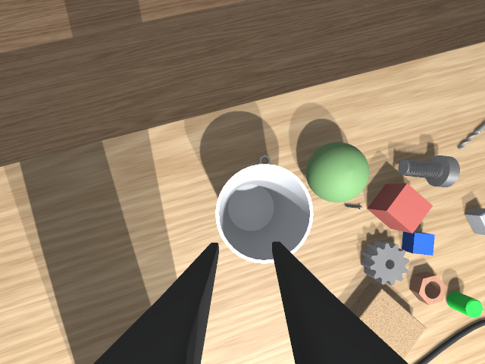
From the camera, how far is the ball at x=337, y=172?
(A) 173 mm
(B) 105 mm
(C) 63 mm
(D) 285 mm
Answer:
D
Does the block at x=400, y=207 sit beyond the 200 mm mark from the camera?
(A) No
(B) Yes
Answer:
B
the depth at the bolt at x=354, y=206?
(A) 349 mm
(B) 654 mm
Answer:
A
Compute the depth of the box at x=388, y=319 in camera coordinates.
(A) 327 mm
(B) 1238 mm
(C) 637 mm
(D) 2409 mm
Answer:
A
